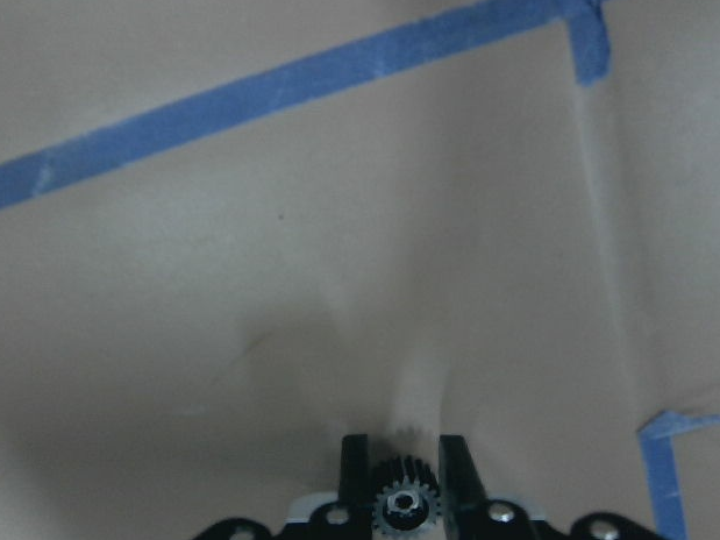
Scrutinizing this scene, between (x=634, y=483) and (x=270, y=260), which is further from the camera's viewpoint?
(x=634, y=483)

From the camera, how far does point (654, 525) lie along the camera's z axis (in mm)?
178

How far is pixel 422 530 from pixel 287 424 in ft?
0.157

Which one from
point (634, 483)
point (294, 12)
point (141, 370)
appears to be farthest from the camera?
point (634, 483)

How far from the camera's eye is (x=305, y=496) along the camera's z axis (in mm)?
163

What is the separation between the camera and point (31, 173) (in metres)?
0.135

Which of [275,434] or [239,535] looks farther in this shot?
[275,434]

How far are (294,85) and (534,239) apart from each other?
0.075 m

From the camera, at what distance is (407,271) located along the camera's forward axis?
14.9cm

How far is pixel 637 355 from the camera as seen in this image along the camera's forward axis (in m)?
0.161

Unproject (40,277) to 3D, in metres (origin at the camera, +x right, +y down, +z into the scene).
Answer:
(-0.084, 0.002, 0.142)

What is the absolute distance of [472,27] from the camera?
0.435ft

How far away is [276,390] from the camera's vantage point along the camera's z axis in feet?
0.509

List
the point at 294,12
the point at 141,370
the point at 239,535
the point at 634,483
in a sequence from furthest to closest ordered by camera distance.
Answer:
the point at 634,483, the point at 141,370, the point at 294,12, the point at 239,535

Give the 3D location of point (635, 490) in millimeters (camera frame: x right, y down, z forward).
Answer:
(89, 72, 174)

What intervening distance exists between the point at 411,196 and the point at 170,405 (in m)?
0.090

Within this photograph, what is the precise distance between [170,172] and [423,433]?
10.3cm

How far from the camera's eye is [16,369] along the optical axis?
0.487 feet

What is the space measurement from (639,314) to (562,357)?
2.5 cm

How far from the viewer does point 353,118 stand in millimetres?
137

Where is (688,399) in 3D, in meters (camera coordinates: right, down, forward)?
(0.101, 0.040, 0.166)

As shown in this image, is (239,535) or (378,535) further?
(378,535)

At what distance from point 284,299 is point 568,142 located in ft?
0.284
